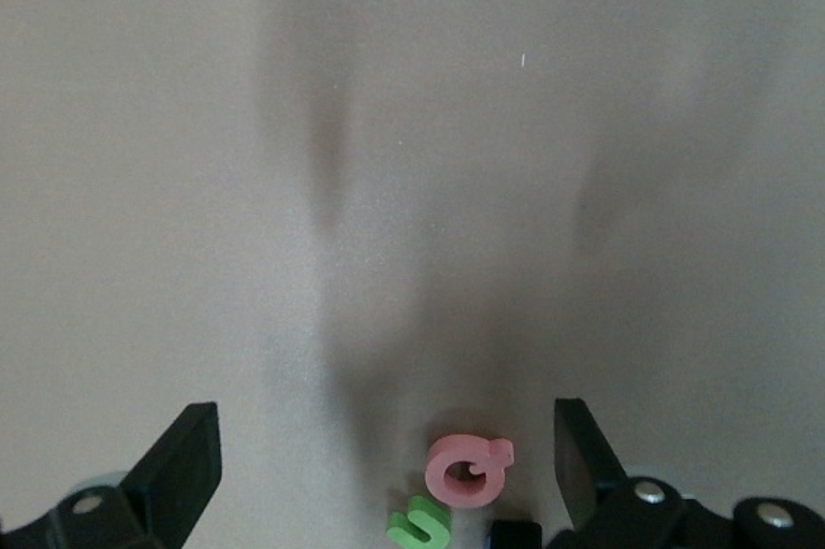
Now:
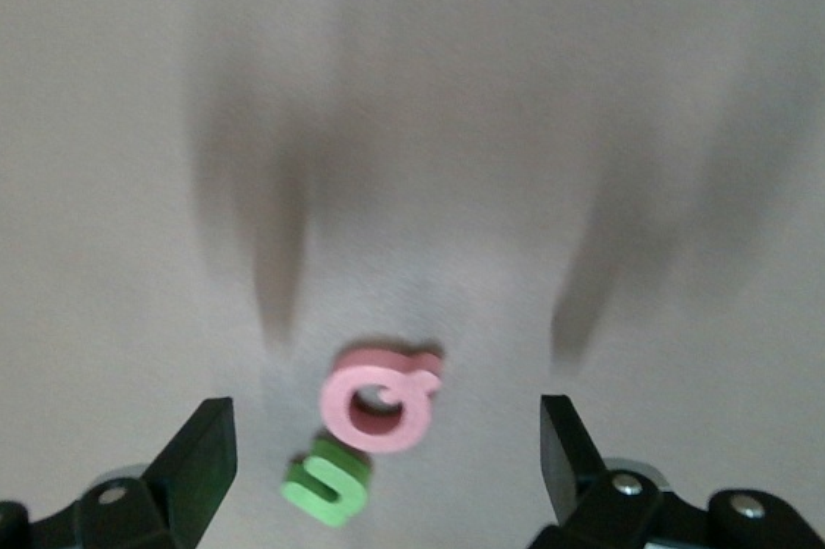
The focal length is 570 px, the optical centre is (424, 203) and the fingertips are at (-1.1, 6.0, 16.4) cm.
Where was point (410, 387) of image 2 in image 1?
[491, 463]
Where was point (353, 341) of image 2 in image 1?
[446, 424]
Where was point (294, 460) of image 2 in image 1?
[400, 511]
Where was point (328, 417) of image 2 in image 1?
[428, 483]
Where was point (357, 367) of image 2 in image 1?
[450, 447]
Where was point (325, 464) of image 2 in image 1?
[422, 514]
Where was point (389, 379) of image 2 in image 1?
[475, 457]
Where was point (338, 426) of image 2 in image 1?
[435, 489]
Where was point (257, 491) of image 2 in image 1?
[365, 531]
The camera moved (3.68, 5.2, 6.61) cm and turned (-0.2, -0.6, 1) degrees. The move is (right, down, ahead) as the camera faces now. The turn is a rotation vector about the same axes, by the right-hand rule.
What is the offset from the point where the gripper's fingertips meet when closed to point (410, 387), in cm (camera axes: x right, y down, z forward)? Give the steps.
Match in image 1: (491, 463)
Lens distortion: small
With the camera's turn undone = (491, 463) rotated by (0.2, 0.6, -1) degrees = (501, 460)
Parallax in x = 501 − 410 = 91 px
Pixels from centre = 501 − 424 = 77 px
Depth = (focal length × move right − pixels from centre × move ahead) ÷ parallax = (570 × 3.68 − 77 × 6.61) ÷ 91 = (2097.6 − 508.97) ÷ 91 = 1588.63 ÷ 91 = 17.5 cm
Right of the camera = (x − centre x) × depth ÷ focal length = (410 − 424) × 17.5 ÷ 570 = -0.4 cm
Down from the camera = (y − centre y) × depth ÷ focal length = (387 − 203) × 17.5 ÷ 570 = 5.6 cm
From the fingertips = (right, down, depth) − fingertips = (-0.4, 5.6, 17.5) − (-1.1, 6.0, 16.4) = (0.7, -0.4, 1.1) cm
Between the fingers? maybe
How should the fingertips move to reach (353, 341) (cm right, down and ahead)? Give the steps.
Match in image 1: (446, 424)
Lens distortion: small
With the camera's turn undone = (446, 424) rotated by (0.2, 0.6, -1) degrees = (456, 421)
Parallax in x = 456 − 353 = 103 px
Pixels from centre = 456 − 424 = 32 px
Depth = (focal length × move right − pixels from centre × move ahead) ÷ parallax = (570 × 3.68 − 32 × 6.61) ÷ 103 = (2097.6 − 211.52) ÷ 103 = 1886.08 ÷ 103 = 18.3 cm
Right of the camera = (x − centre x) × depth ÷ focal length = (353 − 424) × 18.3 ÷ 570 = -2.3 cm
Down from the camera = (y − centre y) × depth ÷ focal length = (341 − 203) × 18.3 ÷ 570 = 4.4 cm
From the fingertips = (right, down, depth) − fingertips = (-2.3, 4.4, 18.3) − (-1.1, 6.0, 16.4) = (-1.2, -1.6, 1.9) cm
Between the fingers? no
